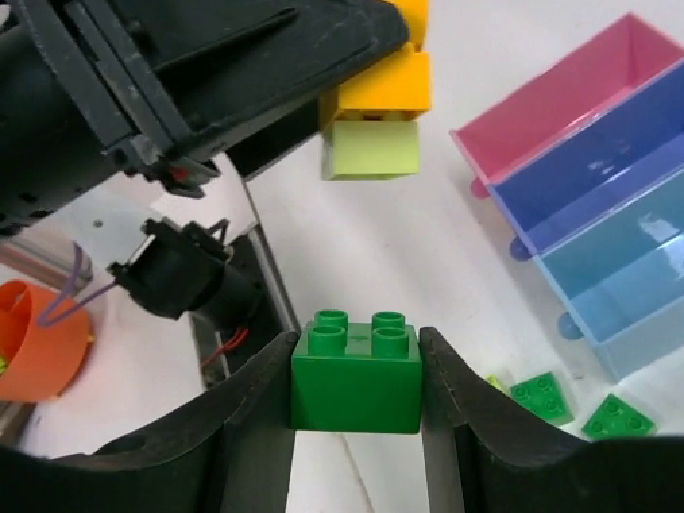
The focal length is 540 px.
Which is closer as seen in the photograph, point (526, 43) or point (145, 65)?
point (145, 65)

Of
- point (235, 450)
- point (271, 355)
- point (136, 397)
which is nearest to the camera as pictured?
point (235, 450)

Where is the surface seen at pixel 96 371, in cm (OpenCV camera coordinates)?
(-31.2, 14.8, 69.5)

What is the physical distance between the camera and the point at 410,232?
0.51 m

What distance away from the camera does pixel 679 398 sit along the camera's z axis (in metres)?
0.32

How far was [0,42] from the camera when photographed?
183 mm

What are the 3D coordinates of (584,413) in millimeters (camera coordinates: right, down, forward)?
(164, 106, 345)

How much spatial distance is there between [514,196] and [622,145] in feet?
0.30

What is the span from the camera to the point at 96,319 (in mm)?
757

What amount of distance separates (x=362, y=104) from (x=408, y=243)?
1.099 ft

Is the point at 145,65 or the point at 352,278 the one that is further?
the point at 352,278

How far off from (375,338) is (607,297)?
30.5 centimetres

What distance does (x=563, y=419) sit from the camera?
13.40 inches

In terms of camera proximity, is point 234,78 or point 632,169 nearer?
point 234,78

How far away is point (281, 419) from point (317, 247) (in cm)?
45.9

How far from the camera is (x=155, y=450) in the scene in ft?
0.23

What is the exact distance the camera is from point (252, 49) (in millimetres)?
166

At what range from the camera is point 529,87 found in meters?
0.42

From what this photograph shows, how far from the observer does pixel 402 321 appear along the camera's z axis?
140mm

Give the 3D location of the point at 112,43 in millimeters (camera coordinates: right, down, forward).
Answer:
(-62, -57, 149)

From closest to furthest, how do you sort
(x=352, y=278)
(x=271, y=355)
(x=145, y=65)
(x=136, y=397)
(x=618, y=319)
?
(x=271, y=355) → (x=145, y=65) → (x=618, y=319) → (x=352, y=278) → (x=136, y=397)

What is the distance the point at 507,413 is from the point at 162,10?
14.9 cm

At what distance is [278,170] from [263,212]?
0.205ft
